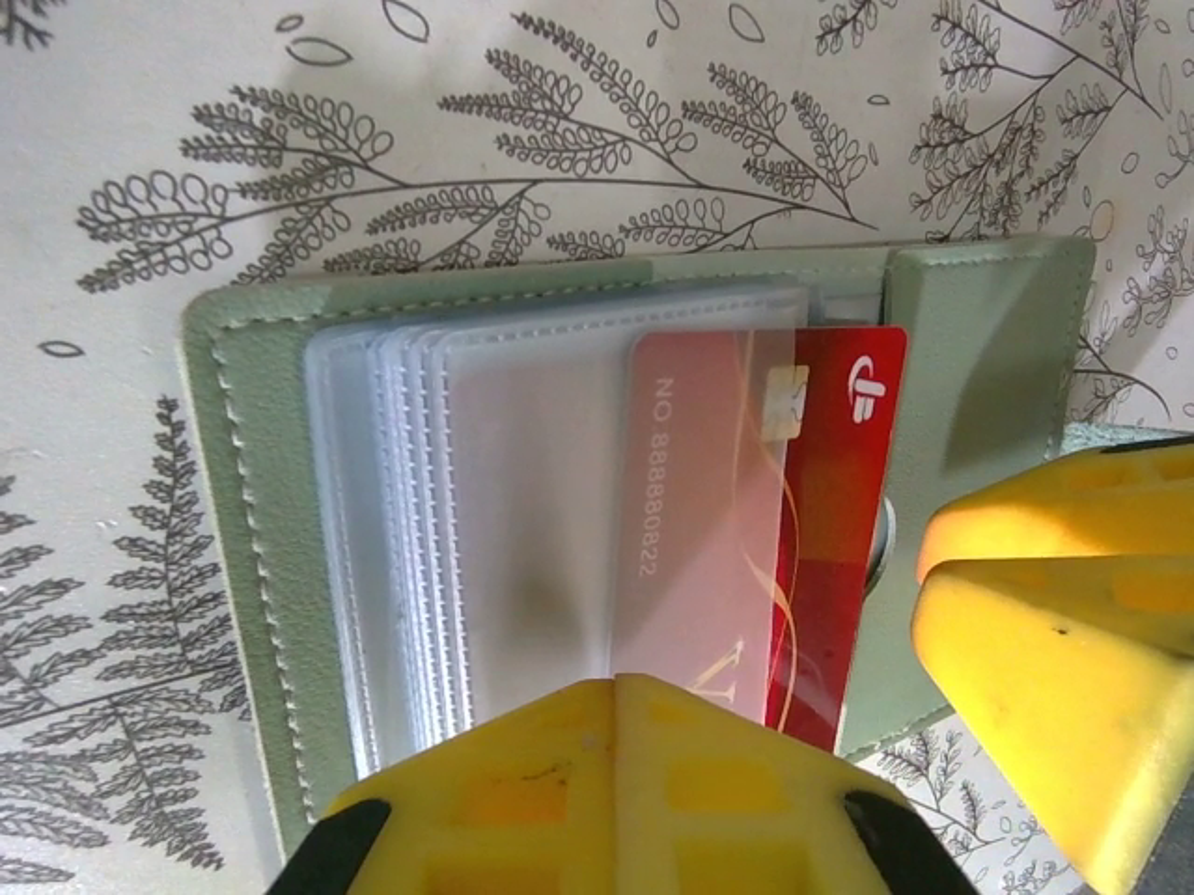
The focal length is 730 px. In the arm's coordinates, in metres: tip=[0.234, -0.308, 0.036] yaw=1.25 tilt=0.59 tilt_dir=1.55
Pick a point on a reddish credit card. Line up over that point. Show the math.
Reddish credit card: at (752, 476)
Spot straight below the gripper: (584, 683)
Gap right in the image ≈ 0.029 m
Gap up in the image ≈ 0.024 m
Image right, in the arm's axes = (cos(yaw), sin(yaw)) = (cos(1.25), sin(1.25)) = (0.315, 0.949)
Image up, in the arm's axes = (-sin(yaw), cos(yaw)) = (-0.949, 0.315)
Move = gap right × image right + gap up × image up = 0.029 × (0.315, 0.949) + 0.024 × (-0.949, 0.315) = (-0.014, 0.035) m
Goal = tip + move = (0.234, -0.308) + (-0.014, 0.035) = (0.220, -0.273) m
Distance to move = √((-0.014)² + 0.035²) = 0.038 m
Lined up already (within 0.02 m)? 0.038 ≥ 0.02, so no
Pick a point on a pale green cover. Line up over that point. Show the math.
Pale green cover: at (989, 312)
Spot straight below the gripper: (584, 683)
Gap right in the image ≈ 0.088 m
Gap up in the image ≈ 0.044 m
Image right, in the arm's axes = (cos(yaw), sin(yaw)) = (cos(1.25), sin(1.25)) = (0.315, 0.949)
Image up, in the arm's axes = (-sin(yaw), cos(yaw)) = (-0.949, 0.315)
Move = gap right × image right + gap up × image up = 0.088 × (0.315, 0.949) + 0.044 × (-0.949, 0.315) = (-0.014, 0.097) m
Goal = tip + move = (0.234, -0.308) + (-0.014, 0.097) = (0.220, -0.211) m
Distance to move = √((-0.014)² + 0.097²) = 0.098 m
Lined up already (within 0.02 m)? 0.098 ≥ 0.02, so no
